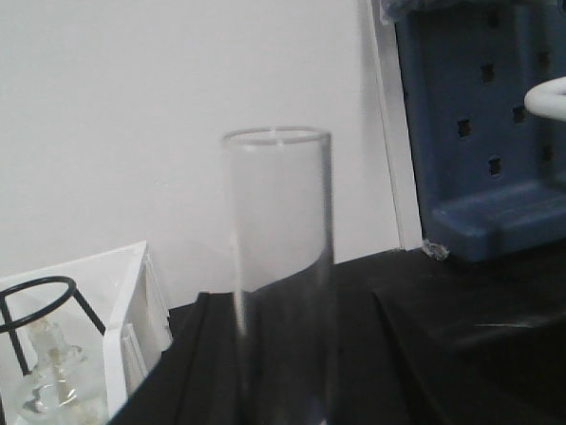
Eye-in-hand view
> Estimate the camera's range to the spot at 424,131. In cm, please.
53.5 centimeters
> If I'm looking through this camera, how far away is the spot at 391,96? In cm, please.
53.4 centimeters
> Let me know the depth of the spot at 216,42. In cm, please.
50.3 centimeters
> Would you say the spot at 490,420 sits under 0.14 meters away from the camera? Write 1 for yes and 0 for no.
1
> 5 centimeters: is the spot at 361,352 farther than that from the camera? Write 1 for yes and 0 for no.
1
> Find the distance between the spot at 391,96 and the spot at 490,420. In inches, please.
19.9 inches
